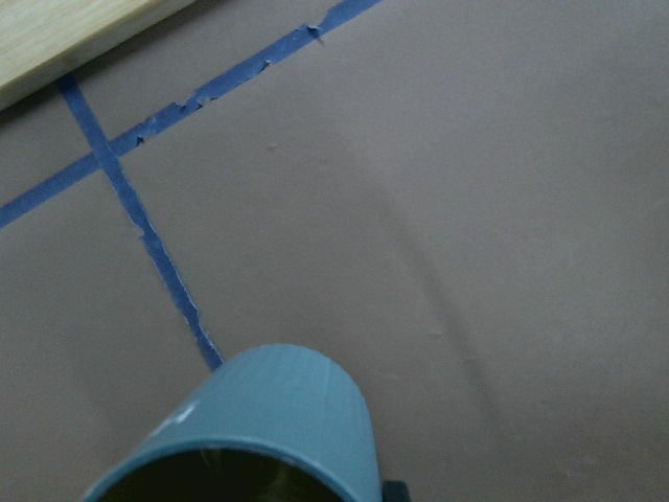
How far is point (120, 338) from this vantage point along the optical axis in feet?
0.844

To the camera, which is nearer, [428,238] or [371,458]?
[371,458]

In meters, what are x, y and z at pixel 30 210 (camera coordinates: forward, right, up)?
(0.261, -0.165, 0.021)

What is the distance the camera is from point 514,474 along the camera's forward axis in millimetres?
241

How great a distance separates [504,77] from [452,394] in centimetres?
16.0

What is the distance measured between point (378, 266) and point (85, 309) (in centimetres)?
15.8

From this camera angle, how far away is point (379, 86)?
244 mm

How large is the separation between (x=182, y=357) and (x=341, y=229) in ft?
0.352

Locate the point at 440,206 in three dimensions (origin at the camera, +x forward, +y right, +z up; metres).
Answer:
(0.243, 0.053, 0.022)

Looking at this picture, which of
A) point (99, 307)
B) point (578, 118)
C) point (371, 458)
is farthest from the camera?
point (99, 307)

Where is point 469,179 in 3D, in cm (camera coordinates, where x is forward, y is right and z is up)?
(24.1, 6.7, 3.5)

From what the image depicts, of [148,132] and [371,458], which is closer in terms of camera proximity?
[371,458]

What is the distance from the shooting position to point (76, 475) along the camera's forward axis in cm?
26.1

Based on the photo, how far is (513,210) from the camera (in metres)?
0.239

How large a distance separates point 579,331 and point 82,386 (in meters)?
0.259

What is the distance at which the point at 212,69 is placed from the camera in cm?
25.1

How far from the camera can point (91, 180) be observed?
0.844ft

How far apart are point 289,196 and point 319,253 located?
3.3 cm

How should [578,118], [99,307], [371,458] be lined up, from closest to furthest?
1. [371,458]
2. [578,118]
3. [99,307]

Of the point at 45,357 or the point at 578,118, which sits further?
the point at 45,357

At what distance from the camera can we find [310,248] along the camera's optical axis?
248 millimetres

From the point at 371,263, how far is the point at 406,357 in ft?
0.167

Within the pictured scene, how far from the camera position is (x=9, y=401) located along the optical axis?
0.263m
